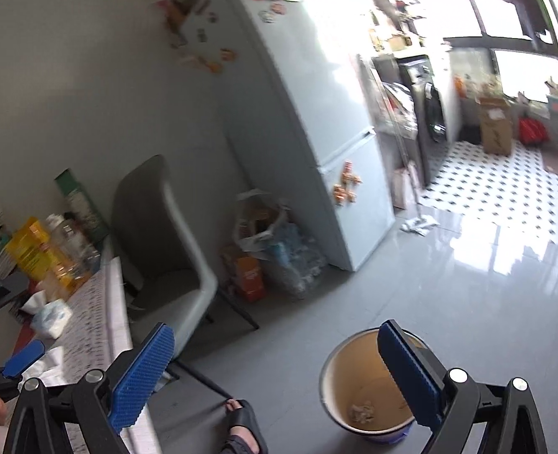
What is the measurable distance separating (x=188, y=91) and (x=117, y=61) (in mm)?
409

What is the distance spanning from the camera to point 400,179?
136.3cm

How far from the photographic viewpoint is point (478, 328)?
0.712 m

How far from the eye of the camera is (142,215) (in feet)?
3.187

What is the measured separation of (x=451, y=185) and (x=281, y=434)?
1.741 m

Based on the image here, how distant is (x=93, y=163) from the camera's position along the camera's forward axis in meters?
0.915

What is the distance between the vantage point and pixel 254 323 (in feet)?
3.829

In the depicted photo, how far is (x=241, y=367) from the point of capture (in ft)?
3.332

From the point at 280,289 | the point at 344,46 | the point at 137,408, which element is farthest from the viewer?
the point at 280,289

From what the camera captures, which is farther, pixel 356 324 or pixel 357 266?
pixel 357 266

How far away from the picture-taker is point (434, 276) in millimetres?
1005

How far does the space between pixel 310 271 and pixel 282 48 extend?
3.211ft

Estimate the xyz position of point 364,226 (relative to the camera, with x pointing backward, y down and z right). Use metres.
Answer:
(-1.185, -0.005, 0.405)

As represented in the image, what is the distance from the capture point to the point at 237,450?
0.588 meters

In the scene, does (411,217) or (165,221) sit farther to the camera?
(411,217)

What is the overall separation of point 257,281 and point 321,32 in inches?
48.02

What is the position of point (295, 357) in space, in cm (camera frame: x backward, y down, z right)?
(-96.7, 53.8, 7.1)

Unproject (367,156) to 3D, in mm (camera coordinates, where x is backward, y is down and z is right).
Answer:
(-1116, -331, 408)

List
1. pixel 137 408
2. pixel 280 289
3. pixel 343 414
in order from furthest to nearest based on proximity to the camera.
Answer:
pixel 280 289 > pixel 343 414 > pixel 137 408

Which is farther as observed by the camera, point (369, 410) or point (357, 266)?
point (357, 266)

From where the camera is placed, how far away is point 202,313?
83.7 cm

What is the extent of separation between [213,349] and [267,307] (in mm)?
356

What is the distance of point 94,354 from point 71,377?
74 millimetres
